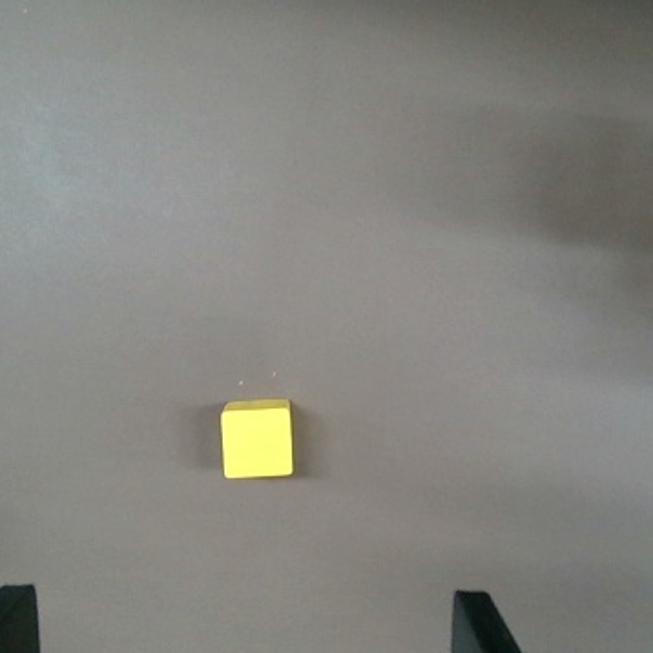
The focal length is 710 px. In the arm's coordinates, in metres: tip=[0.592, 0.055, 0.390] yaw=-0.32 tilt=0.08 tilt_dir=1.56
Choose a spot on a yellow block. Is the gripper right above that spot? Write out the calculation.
Yellow block: pixel (254, 425)
Spot straight below the gripper: (290, 412)
Gap right in the picture ~ -0.026 m
Gap up in the picture ~ -0.008 m
Picture right, in the arm's axes = (cos(yaw), sin(yaw)) = (cos(-0.32), sin(-0.32)) = (0.949, -0.315)
Picture up, in the arm's axes = (-sin(yaw), cos(yaw)) = (0.315, 0.949)
Move = gap right * picture right + gap up * picture up = -0.026 * (0.949, -0.315) + (-0.008) * (0.315, 0.949) = (-0.027, 0.001) m
Goal = tip + move = (0.592, 0.055) + (-0.027, 0.001) = (0.565, 0.056) m
Distance to move = sqrt((-0.027)**2 + 0.001**2) = 0.027 m
Lined up (within 0.02 m)? 0.027 >= 0.02, so no
